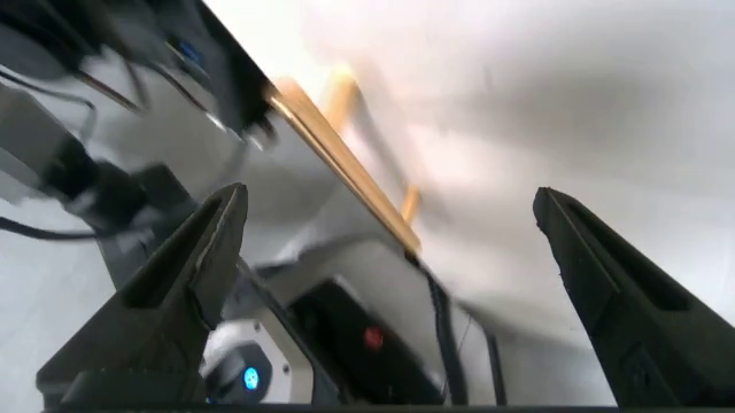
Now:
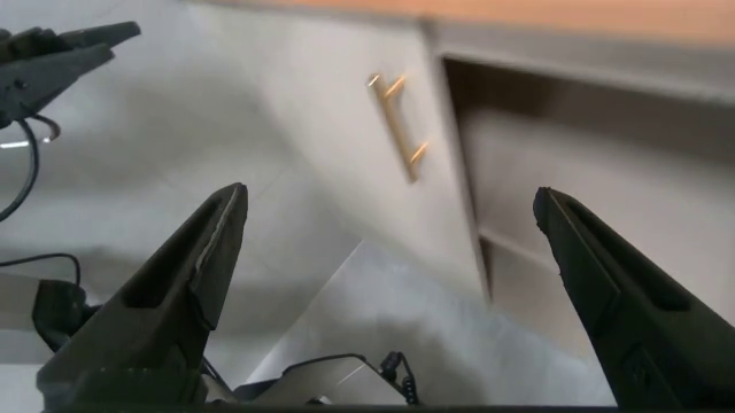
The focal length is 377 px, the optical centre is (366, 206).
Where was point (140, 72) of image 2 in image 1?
out of view
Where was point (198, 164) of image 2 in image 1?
out of view
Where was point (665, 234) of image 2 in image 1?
out of view
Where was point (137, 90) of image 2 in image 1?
out of view
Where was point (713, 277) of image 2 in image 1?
out of view
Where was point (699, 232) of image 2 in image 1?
out of view
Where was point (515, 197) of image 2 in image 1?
out of view
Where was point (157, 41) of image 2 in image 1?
out of view
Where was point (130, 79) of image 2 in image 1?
out of view
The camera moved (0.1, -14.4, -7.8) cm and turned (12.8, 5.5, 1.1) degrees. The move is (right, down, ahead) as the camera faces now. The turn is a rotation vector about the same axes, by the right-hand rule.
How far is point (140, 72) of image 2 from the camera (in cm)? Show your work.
In image 1: out of view, so can't triangulate
Estimated depth ≈ 58.7 cm
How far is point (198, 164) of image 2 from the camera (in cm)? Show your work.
In image 1: out of view, so can't triangulate
Estimated depth ≈ 70.5 cm
